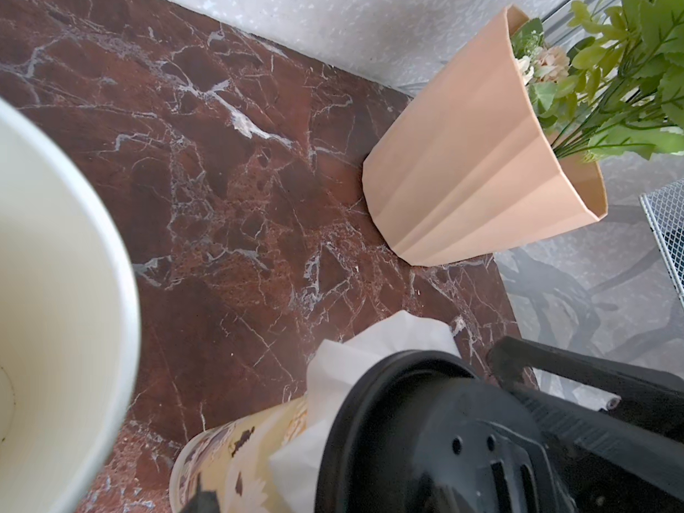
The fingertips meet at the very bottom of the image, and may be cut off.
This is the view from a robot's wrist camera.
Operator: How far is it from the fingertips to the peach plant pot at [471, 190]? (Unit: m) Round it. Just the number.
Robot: 0.30
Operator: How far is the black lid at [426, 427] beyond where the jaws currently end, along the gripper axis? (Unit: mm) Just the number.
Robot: 6
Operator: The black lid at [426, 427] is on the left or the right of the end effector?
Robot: right
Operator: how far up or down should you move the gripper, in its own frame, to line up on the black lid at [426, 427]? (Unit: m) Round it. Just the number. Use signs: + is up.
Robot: 0.02
